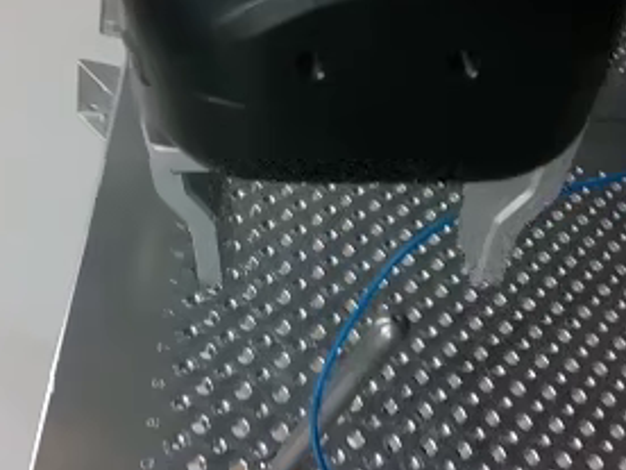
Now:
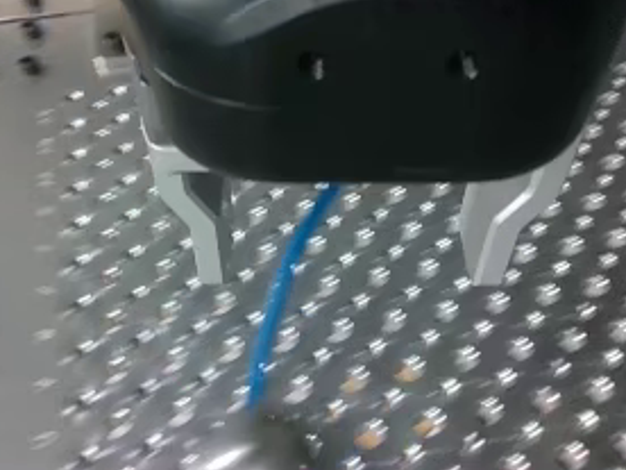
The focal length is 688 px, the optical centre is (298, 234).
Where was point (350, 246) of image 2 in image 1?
[369, 258]
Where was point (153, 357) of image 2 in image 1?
[239, 286]
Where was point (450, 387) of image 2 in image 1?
[407, 358]
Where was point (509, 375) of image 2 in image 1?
[441, 362]
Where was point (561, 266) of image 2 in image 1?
[491, 311]
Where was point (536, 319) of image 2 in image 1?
[467, 336]
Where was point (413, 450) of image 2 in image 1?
[377, 385]
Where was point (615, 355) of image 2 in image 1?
[505, 370]
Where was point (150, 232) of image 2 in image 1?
[249, 209]
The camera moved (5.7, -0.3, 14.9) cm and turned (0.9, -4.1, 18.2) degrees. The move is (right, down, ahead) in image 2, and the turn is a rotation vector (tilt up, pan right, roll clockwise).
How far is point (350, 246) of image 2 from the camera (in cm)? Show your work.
Same point in image 1: (369, 258)
Lens distortion: small
Corrected for the turn = (369, 258) rotated by (-0.9, 4.1, -18.2) degrees = (424, 238)
Parallax in x = 424 − 350 = 74 px
Pixels from centre = 424 − 298 = 126 px
Depth = (focal length × move right − pixels from centre × move ahead) ÷ parallax = (688 × 5.7 − 126 × 14.9) ÷ 74 = (3921.6 − 1877.4) ÷ 74 = 2044.2 ÷ 74 = 27.6 cm
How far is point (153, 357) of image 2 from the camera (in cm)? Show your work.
Same point in image 1: (239, 286)
Lens distortion: small
Corrected for the turn = (239, 286) rotated by (-0.9, 4.1, -18.2) degrees = (308, 305)
Parallax in x = 308 − 153 = 155 px
Pixels from centre = 308 − 298 = 10 px
Depth = (focal length × move right − pixels from centre × move ahead) ÷ parallax = (688 × 5.7 − 10 × 14.9) ÷ 155 = (3921.6 − 149) ÷ 155 = 3772.6 ÷ 155 = 24.3 cm
